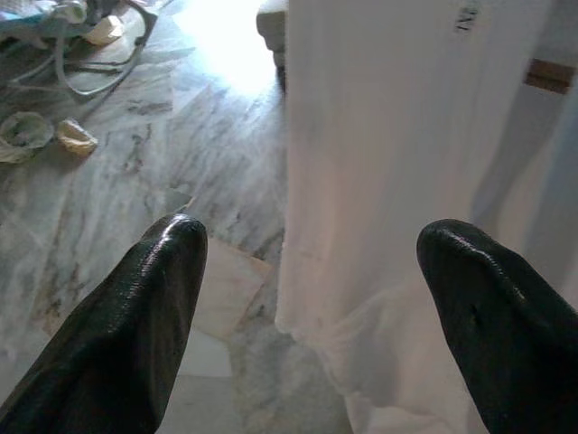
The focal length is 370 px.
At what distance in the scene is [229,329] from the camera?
2.617 feet

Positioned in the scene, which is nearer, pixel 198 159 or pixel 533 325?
pixel 533 325

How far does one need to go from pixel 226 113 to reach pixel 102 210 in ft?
1.598

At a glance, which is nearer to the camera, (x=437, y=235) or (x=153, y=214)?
(x=437, y=235)

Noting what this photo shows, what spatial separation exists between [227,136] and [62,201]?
50.8 cm

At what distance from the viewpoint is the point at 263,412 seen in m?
0.696

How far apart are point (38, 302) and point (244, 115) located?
769 mm

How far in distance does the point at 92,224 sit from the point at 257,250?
465 millimetres

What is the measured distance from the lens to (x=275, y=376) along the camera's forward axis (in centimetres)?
73.4

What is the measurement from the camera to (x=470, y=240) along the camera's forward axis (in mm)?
82

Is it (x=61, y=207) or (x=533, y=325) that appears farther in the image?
(x=61, y=207)

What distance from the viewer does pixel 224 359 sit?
0.761 metres

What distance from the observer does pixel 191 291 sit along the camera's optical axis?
88mm

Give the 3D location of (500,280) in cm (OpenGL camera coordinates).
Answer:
(3.9, -1.2, -6.8)

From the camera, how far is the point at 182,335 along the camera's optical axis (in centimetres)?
8.3

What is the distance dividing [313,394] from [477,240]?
714mm

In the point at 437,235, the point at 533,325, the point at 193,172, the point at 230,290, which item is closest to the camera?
the point at 533,325

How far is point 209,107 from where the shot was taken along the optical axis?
48.71 inches

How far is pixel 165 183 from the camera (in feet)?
3.444

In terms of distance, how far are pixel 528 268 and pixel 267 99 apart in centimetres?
123.8

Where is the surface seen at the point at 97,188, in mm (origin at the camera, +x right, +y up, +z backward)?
(-559, 80, -1063)

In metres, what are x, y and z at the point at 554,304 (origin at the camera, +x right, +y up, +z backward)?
(0.045, -0.015, -0.061)

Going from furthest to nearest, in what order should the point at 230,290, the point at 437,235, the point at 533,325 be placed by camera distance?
1. the point at 230,290
2. the point at 437,235
3. the point at 533,325
